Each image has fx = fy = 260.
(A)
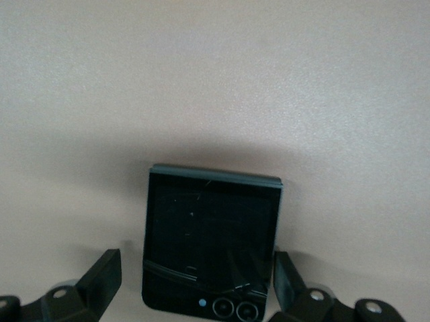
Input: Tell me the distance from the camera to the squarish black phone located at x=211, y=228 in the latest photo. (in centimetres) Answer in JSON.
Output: {"answer_cm": 13.8}
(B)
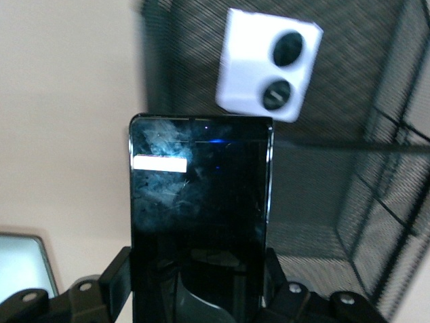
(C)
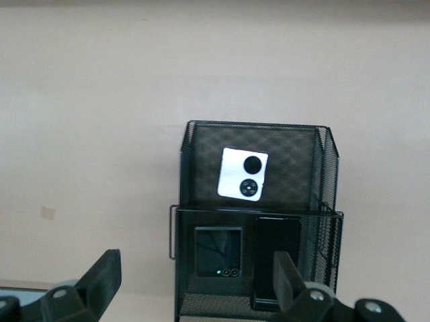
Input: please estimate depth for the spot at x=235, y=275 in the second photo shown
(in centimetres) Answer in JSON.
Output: {"answer_cm": 13.4}
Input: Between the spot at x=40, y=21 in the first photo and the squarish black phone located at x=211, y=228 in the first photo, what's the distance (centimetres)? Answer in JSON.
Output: {"answer_cm": 16.1}
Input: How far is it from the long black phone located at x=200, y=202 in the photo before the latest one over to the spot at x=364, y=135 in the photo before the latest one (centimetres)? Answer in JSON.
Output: {"answer_cm": 28.8}
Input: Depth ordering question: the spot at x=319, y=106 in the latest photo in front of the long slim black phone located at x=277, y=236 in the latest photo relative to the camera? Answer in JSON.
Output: {"answer": false}
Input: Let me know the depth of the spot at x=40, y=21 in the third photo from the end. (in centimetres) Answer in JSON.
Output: {"answer_cm": 15.6}
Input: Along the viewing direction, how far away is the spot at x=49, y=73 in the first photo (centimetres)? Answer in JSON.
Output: {"answer_cm": 15.8}
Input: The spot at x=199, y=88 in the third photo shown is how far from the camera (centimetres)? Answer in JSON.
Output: {"answer_cm": 51.2}
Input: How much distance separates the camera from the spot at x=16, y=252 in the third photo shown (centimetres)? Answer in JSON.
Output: {"answer_cm": 56.7}
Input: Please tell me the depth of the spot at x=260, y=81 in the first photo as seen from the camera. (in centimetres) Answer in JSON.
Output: {"answer_cm": 14.4}
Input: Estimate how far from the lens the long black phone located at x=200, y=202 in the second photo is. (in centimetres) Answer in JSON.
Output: {"answer_cm": 13.0}
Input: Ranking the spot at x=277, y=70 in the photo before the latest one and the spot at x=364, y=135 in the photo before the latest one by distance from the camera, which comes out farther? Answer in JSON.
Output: {"answer": "spot at x=364, y=135 in the photo before the latest one"}
